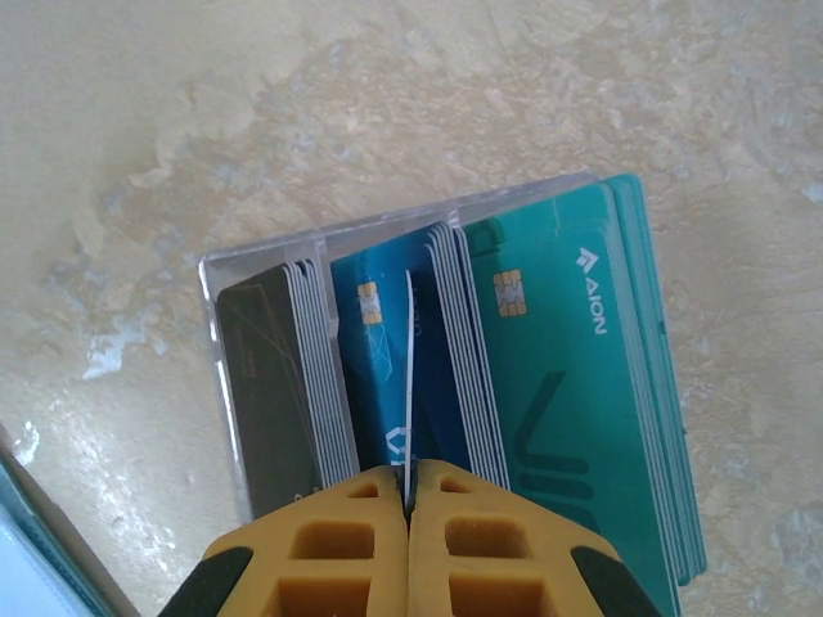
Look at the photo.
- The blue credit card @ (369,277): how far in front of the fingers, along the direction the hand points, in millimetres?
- About 51 mm.
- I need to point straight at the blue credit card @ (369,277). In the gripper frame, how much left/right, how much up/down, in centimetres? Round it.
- It's 1 cm left and 2 cm up in the gripper's frame.
